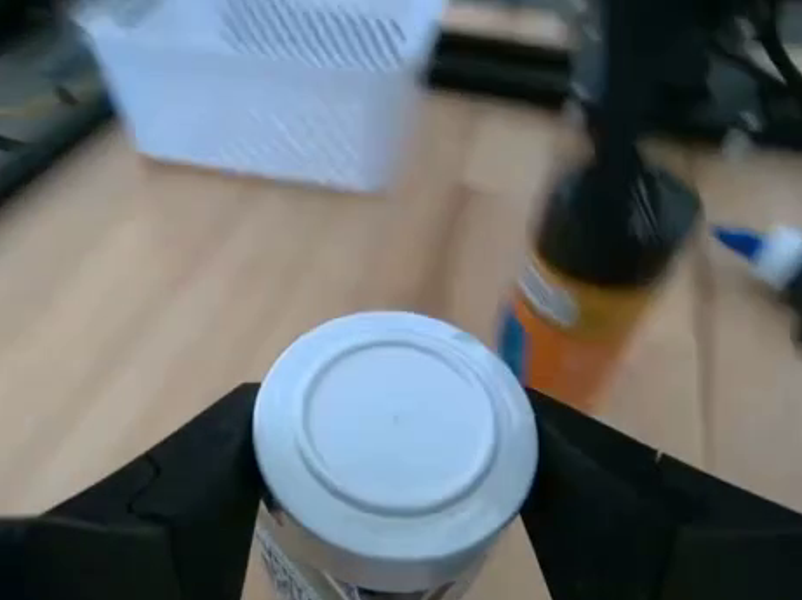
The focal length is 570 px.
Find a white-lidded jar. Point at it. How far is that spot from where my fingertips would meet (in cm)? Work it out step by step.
Where the fingertips would meet: at (387, 415), depth ~ 11.0 cm
White-lidded jar: at (395, 439), depth ~ 8.6 cm
Forward = object depth - fingertip depth = 8.6 - 11.0 = -2.4 cm
Right of the fingertips ~ -0.1 cm
Down from the fingertips ~ 0.0 cm
Straight-line distance = sqrt(forward**2 + right**2 + down**2) = sqrt((-2.4)**2 + (-0.1)**2 + 0.0**2) = 2.4 cm
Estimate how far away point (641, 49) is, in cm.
11.2
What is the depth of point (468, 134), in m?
0.399
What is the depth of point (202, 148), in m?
0.349
